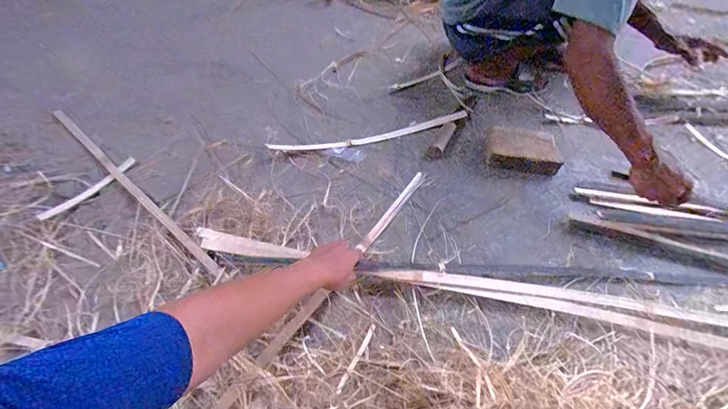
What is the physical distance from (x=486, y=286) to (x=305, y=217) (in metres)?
0.396

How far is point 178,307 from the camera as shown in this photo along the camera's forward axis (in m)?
0.358

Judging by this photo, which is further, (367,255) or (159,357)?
(367,255)

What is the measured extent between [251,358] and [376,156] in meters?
0.533

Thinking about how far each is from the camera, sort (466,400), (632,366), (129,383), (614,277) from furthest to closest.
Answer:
(614,277)
(632,366)
(466,400)
(129,383)

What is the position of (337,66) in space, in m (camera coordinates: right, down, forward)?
(-0.079, -0.417, 1.093)

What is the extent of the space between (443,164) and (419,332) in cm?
41.6

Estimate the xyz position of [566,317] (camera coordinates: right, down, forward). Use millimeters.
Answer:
(379, 211, 679)

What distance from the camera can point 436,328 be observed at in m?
0.676

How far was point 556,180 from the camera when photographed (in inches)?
34.40

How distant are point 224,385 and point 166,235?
321 mm

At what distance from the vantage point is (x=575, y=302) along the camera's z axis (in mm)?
689

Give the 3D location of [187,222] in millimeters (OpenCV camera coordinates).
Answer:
(-360, 37, 741)

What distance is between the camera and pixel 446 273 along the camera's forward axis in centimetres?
70.8

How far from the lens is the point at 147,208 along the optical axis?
29.93 inches

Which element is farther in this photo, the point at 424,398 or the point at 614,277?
the point at 614,277

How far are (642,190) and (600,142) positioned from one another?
0.259 m

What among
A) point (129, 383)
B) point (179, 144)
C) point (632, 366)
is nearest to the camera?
point (129, 383)

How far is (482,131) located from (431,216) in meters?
0.304

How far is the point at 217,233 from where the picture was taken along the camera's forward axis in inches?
28.84

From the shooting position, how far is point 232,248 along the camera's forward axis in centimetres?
71.2

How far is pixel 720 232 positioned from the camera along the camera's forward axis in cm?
78.7

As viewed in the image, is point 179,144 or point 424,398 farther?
point 179,144
